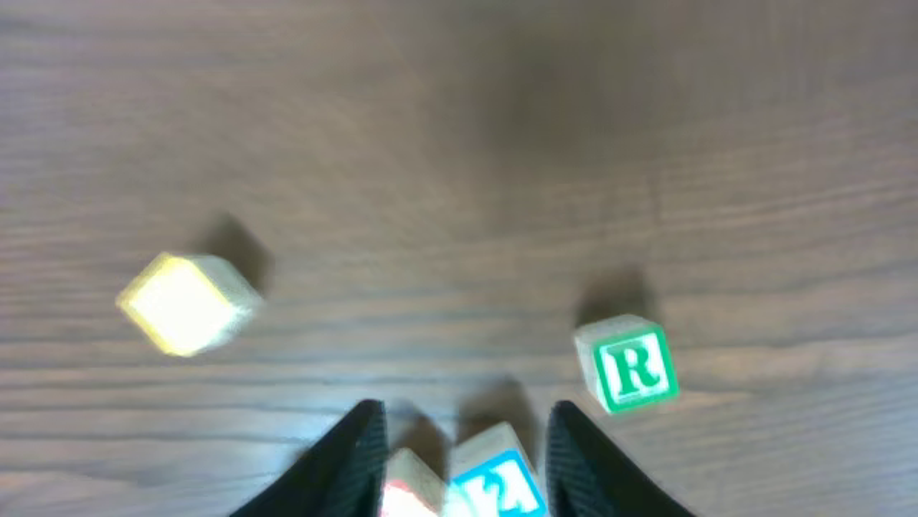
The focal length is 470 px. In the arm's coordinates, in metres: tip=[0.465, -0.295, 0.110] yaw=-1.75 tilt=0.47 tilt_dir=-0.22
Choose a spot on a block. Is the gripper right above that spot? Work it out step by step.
Block: at (626, 361)
Spot straight below the gripper: (455, 336)
Gap right in the picture: about 0.066 m
Gap up in the picture: about -0.005 m
Picture right, in the arm's axes = (cos(yaw), sin(yaw)) = (cos(-1.75), sin(-1.75)) = (-0.178, -0.984)
Picture up, in the arm's axes = (-sin(yaw), cos(yaw)) = (0.984, -0.178)
Move = gap right * picture right + gap up * picture up = 0.066 * (-0.178, -0.984) + (-0.005) * (0.984, -0.178) = (-0.017, -0.064) m
Goal = tip + move = (0.465, -0.295) + (-0.017, -0.064) = (0.448, -0.359) m
Distance to move = sqrt((-0.017)^2 + (-0.064)^2) = 0.066 m
Lined up (within 0.02 m)? 0.066 >= 0.02, so no
